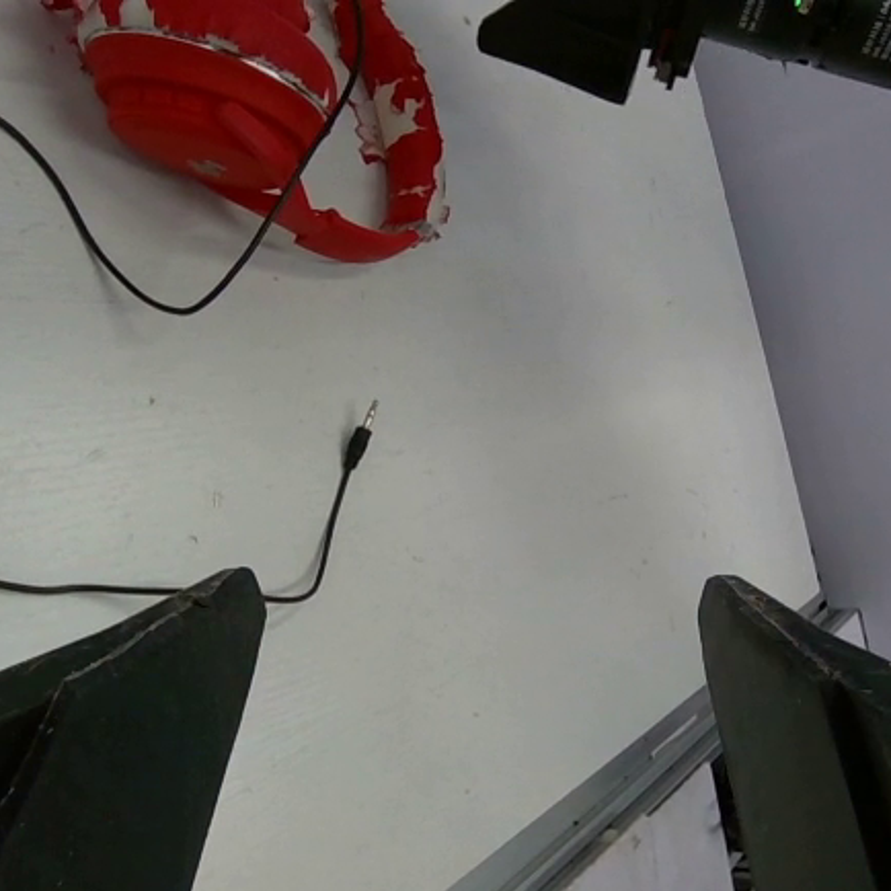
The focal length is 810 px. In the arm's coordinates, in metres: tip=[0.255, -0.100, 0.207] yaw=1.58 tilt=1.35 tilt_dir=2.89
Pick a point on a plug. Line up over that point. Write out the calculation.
Plug: pixel (364, 432)
Where the gripper would land: (55, 675)
Gap right in the image ≈ 0.113 m
Gap up in the image ≈ 0.125 m
Image right, in the arm's axes = (cos(yaw), sin(yaw)) = (cos(1.58), sin(1.58)) = (-0.009, 1.000)
Image up, in the arm's axes = (-sin(yaw), cos(yaw)) = (-1.000, -0.009)
Move = gap right × image right + gap up × image up = 0.113 × (-0.009, 1.000) + 0.125 × (-1.000, -0.009) = (-0.126, 0.112) m
New position = tip + move = (0.255, -0.100) + (-0.126, 0.112) = (0.129, 0.012) m
Distance to move = √((-0.126)² + 0.112²) = 0.169 m
Lined up before the move (within 0.02 m)? 0.169 ≥ 0.02, so no
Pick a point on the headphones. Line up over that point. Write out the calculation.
Headphones: pixel (257, 113)
Where the gripper would land: (55, 675)
Gap right in the image ≈ 0.002 m
Gap up in the image ≈ 0.193 m
Image right, in the arm's axes = (cos(yaw), sin(yaw)) = (cos(1.58), sin(1.58)) = (-0.009, 1.000)
Image up, in the arm's axes = (-sin(yaw), cos(yaw)) = (-1.000, -0.009)
Move = gap right × image right + gap up × image up = 0.002 × (-0.009, 1.000) + 0.193 × (-1.000, -0.009) = (-0.193, 0.000) m
New position = tip + move = (0.255, -0.100) + (-0.193, 0.000) = (0.062, -0.100) m
Distance to move = √((-0.193)² + 0.000²) = 0.193 m
Lined up before the move (within 0.02 m)? 0.193 ≥ 0.02, so no
